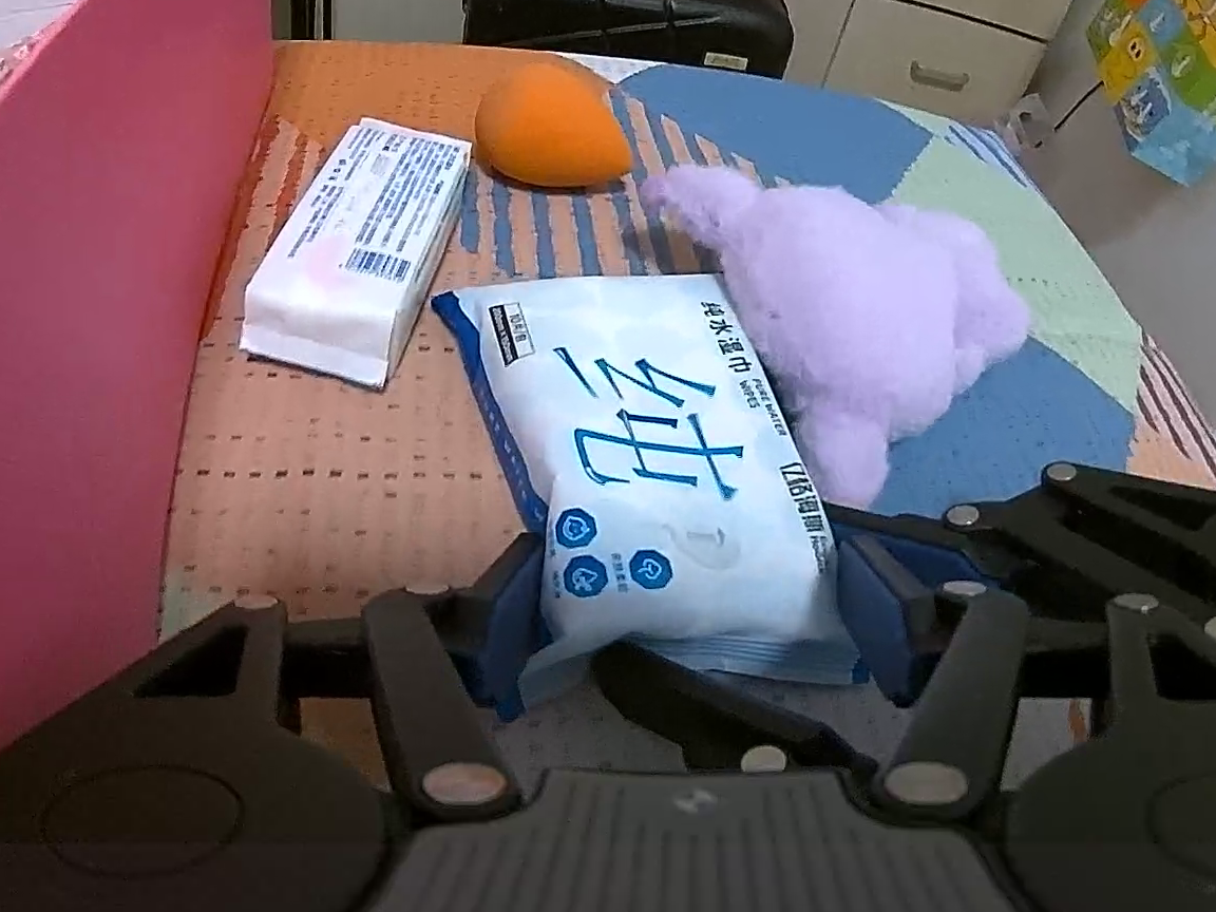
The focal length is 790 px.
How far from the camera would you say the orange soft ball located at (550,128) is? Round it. approximately 24 centimeters
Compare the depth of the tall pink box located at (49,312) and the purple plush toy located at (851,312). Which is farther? the purple plush toy
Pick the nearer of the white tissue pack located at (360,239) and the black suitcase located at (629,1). the white tissue pack
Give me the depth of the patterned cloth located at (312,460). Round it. approximately 17 centimeters
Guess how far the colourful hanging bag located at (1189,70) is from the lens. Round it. approximately 66 centimeters
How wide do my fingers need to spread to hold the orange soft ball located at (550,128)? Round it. approximately 5 centimeters
